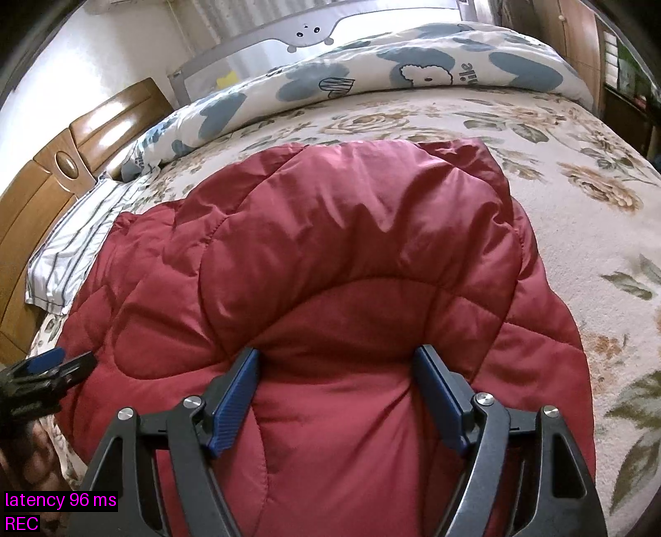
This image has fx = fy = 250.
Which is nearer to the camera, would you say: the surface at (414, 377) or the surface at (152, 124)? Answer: The surface at (414, 377).
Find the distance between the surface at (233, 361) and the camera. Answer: 11.4 cm.
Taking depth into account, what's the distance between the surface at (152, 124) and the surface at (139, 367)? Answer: 172.9 cm.
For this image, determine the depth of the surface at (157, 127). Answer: 80.0 cm.
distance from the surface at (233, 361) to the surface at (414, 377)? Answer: 8.6 cm.
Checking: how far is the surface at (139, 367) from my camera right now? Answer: 10.6 cm.
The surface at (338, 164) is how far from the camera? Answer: 14.2 cm.
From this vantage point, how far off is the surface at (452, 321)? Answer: 10.4 cm.
